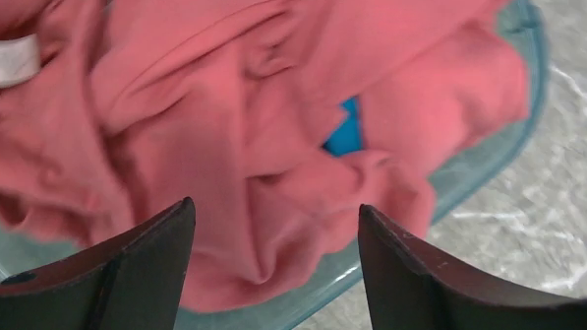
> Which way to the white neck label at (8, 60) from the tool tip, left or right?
Left.
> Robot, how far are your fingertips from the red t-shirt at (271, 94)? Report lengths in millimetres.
66 millimetres.
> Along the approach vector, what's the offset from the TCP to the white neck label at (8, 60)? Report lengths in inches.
2.7 inches.
